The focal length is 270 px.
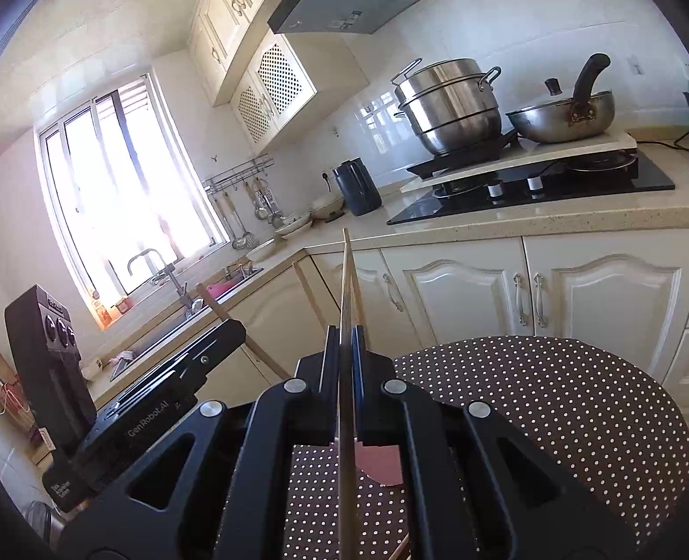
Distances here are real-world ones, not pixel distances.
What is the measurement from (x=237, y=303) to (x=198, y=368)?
848 mm

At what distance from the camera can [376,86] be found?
995 millimetres

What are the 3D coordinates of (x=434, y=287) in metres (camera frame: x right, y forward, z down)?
(0.236, 0.688, 0.022)

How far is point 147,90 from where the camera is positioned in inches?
42.46

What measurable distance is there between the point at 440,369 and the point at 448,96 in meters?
0.623

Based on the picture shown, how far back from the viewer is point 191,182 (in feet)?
4.356

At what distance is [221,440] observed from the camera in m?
0.059

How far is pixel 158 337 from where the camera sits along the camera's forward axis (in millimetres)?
1115

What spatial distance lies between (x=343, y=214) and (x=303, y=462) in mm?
1208

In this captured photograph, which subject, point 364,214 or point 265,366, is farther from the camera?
point 364,214

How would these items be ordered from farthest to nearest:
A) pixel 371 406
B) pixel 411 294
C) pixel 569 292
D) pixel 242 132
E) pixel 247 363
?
pixel 242 132, pixel 247 363, pixel 411 294, pixel 569 292, pixel 371 406

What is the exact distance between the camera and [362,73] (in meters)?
0.973

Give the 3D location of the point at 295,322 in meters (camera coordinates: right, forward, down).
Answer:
(-0.196, 1.057, 0.169)

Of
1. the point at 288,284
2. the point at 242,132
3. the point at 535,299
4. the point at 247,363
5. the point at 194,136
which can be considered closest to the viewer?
the point at 535,299

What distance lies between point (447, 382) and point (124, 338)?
1.524m

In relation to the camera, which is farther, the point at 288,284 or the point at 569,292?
the point at 288,284

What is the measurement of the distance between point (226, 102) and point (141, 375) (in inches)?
61.48

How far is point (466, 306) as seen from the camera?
2.105 ft

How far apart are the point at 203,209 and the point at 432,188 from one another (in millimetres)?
1248

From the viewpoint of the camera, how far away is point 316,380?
0.086 m

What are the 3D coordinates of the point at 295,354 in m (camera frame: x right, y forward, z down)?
(-0.198, 1.060, 0.302)

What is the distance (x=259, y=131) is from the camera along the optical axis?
51.43 inches

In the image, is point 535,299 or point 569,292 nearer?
point 569,292
